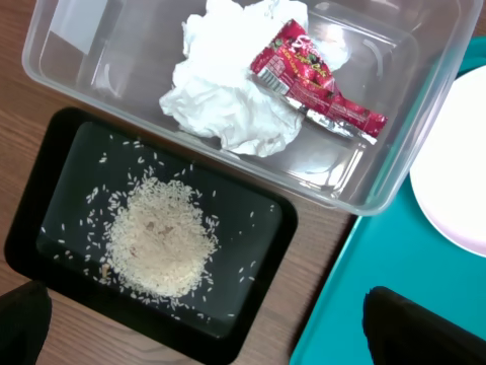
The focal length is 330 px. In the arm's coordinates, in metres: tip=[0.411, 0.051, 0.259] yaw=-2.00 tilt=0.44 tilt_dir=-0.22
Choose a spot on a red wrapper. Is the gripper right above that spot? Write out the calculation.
Red wrapper: at (290, 66)
Going straight down, the gripper lands at: (231, 209)
Offset right in the image ≈ 0.054 m
Offset up in the image ≈ 0.141 m
Image right, in the arm's axes = (cos(yaw), sin(yaw)) = (cos(-2.00), sin(-2.00)) = (-0.416, -0.909)
Image up, in the arm's axes = (-sin(yaw), cos(yaw)) = (0.909, -0.416)
Move = offset right × image right + offset up × image up = 0.054 × (-0.416, -0.909) + 0.141 × (0.909, -0.416) = (0.106, -0.108) m
Goal = tip + move = (0.411, 0.051) + (0.106, -0.108) = (0.517, -0.057) m
Length of the move = √(0.106² + (-0.108)²) = 0.151 m
Lined up (within 0.02 m)? 0.151 ≥ 0.02, so no
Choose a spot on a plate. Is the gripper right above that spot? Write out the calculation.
Plate: at (472, 167)
Going straight down, the gripper lands at: (231, 209)
Offset right in the image ≈ 0.239 m
Offset up in the image ≈ 0.048 m
Image right, in the arm's axes = (cos(yaw), sin(yaw)) = (cos(-2.00), sin(-2.00)) = (-0.416, -0.909)
Image up, in the arm's axes = (-sin(yaw), cos(yaw)) = (0.909, -0.416)
Move = offset right × image right + offset up × image up = 0.239 × (-0.416, -0.909) + 0.048 × (0.909, -0.416) = (-0.056, -0.237) m
Goal = tip + move = (0.411, 0.051) + (-0.056, -0.237) = (0.355, -0.186) m
Length of the move = √((-0.056)² + (-0.237)²) = 0.244 m
Lined up (within 0.02 m)? 0.244 ≥ 0.02, so no
